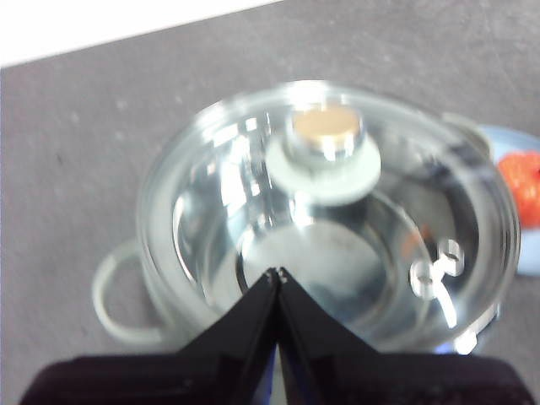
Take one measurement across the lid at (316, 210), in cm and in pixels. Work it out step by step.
Real size ~ 23.8 cm
Edges: (143, 186), (518, 239)
Size in pixels = sqrt((518 - 143)**2 + (239 - 186)**2) = 379 px
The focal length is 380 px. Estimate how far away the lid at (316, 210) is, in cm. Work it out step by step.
Distance from the camera = focal length * real size / size in pixels = 380 * 23.8 / 379 = 23.9 cm
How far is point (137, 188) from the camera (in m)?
0.450
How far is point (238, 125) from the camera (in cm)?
31.4
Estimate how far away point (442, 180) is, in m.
0.281
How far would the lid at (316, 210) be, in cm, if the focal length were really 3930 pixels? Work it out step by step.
Distance from the camera = focal length * real size / size in pixels = 3930 * 23.8 / 379 = 246.8 cm
